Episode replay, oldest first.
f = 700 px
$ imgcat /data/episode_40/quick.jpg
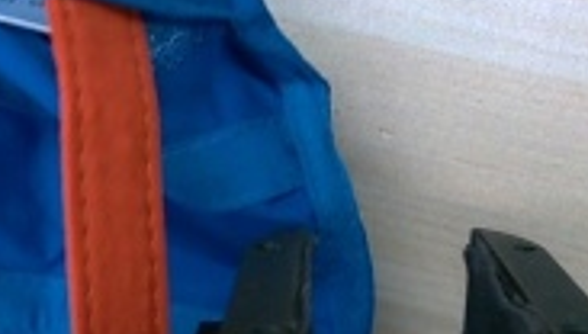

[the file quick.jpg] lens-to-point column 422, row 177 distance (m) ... 0.141
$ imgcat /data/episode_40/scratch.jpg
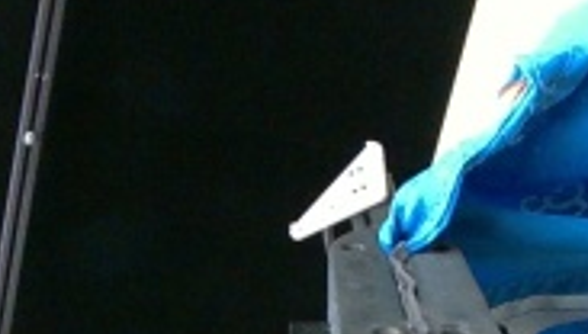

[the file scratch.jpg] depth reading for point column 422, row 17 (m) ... 1.317
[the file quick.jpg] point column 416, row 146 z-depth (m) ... 0.142
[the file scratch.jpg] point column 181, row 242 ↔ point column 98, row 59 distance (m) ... 0.355
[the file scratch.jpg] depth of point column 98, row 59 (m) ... 1.192
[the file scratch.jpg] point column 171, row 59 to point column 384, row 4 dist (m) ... 0.392
